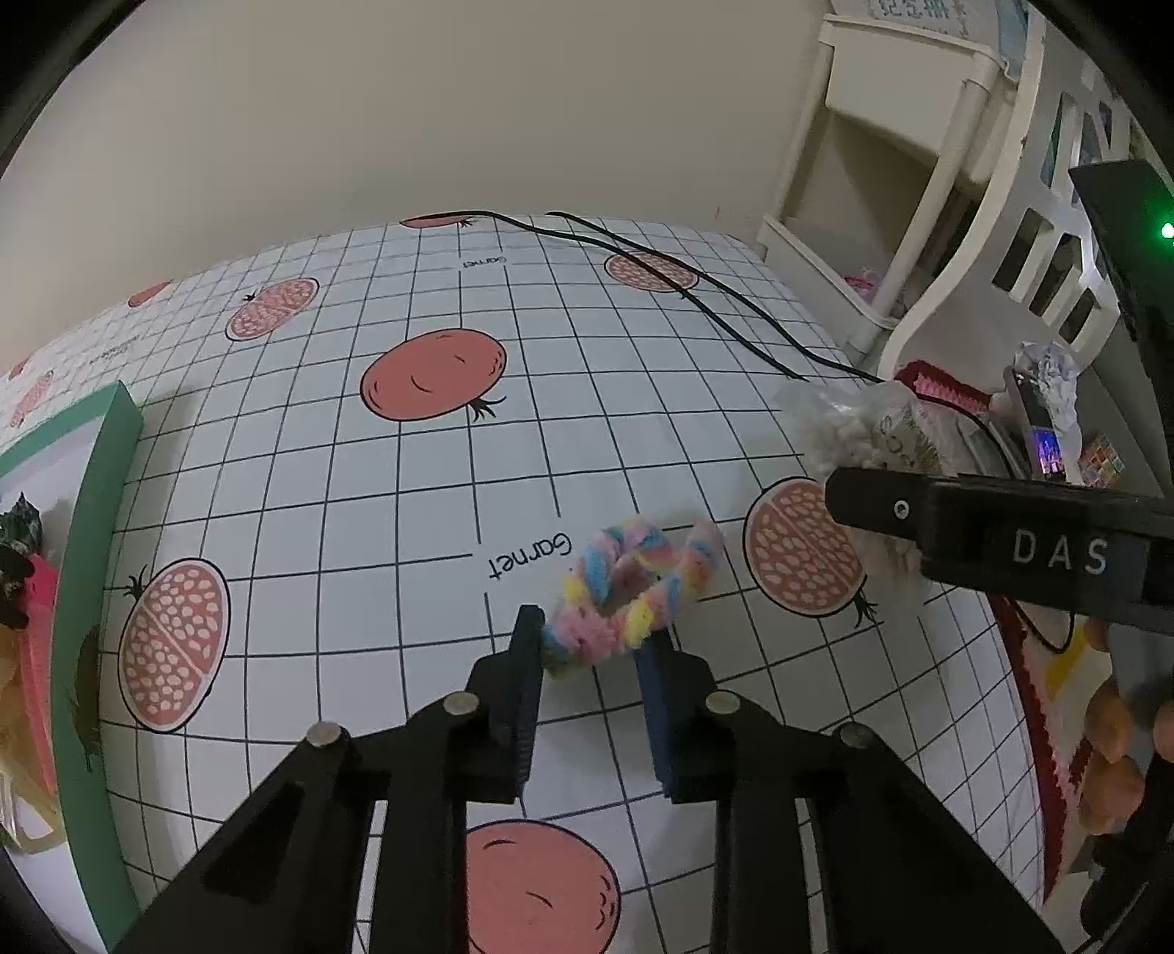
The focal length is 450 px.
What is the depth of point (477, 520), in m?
0.157
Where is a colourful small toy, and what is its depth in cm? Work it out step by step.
Location: (629, 561)
Edges: (584, 551), (663, 628)
Size in the image = sqrt((663 - 584)**2 + (628 - 551)**2) = 110 px
Actual size ~ 2.9 cm
Distance = focal length * actual size / size in the image = 450 * 2.9 / 110 = 11.9 cm
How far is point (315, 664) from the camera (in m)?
0.117
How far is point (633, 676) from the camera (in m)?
0.133
